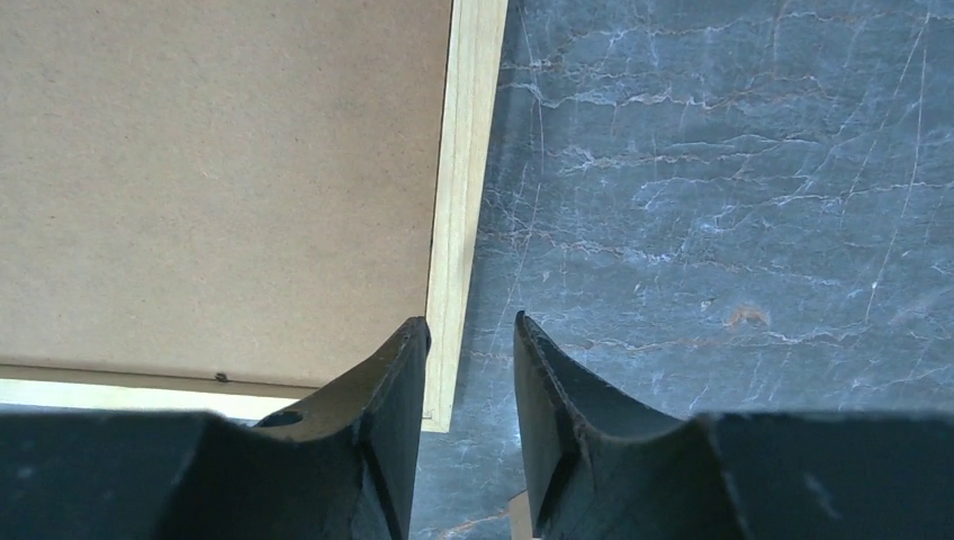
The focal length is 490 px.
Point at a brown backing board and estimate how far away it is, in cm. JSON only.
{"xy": [219, 135], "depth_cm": 16.1}
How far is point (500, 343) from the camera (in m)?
0.22
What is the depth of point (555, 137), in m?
0.17
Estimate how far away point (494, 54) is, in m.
0.15
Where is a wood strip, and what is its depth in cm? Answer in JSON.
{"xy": [471, 45], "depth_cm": 14.5}
